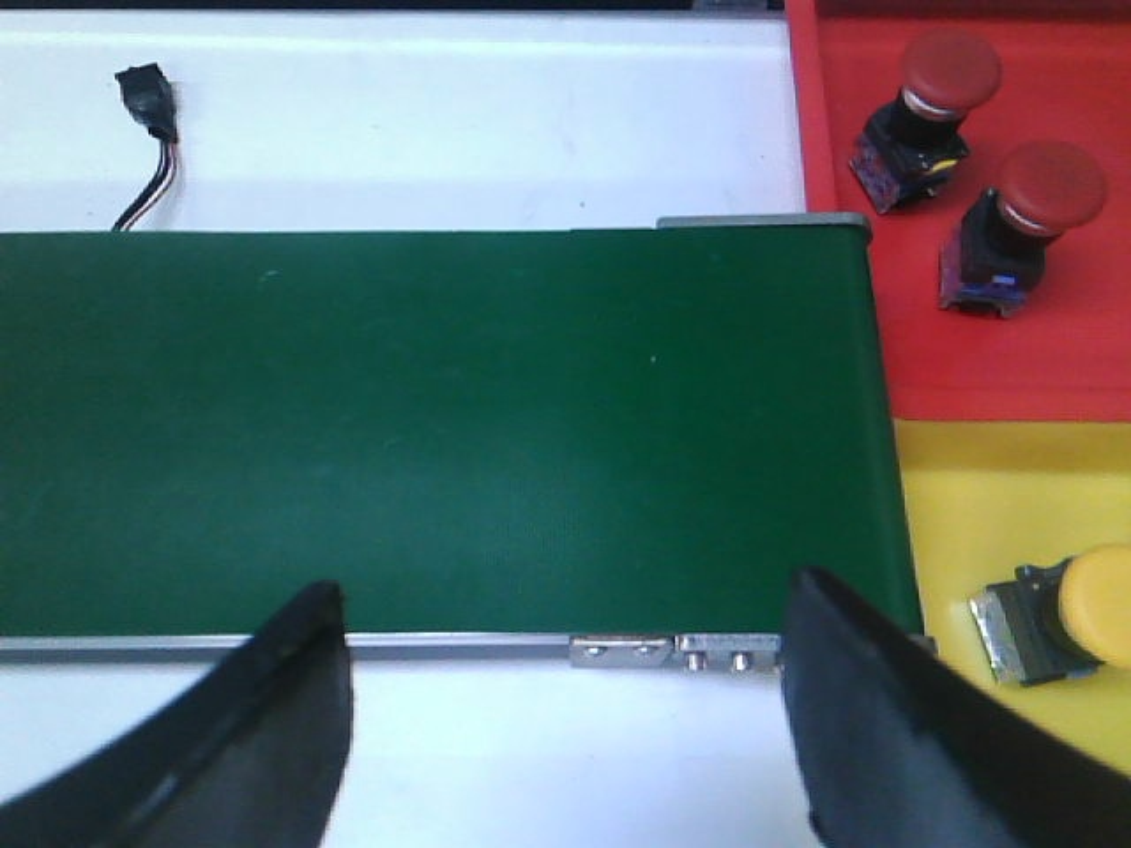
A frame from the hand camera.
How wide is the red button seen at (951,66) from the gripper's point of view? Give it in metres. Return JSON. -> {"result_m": 0.037}
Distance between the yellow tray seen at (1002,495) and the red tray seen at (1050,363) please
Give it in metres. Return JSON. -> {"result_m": 0.065}
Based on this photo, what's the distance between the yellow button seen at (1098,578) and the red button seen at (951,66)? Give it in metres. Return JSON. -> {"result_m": 0.196}
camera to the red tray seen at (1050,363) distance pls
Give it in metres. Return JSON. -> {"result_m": 0.371}
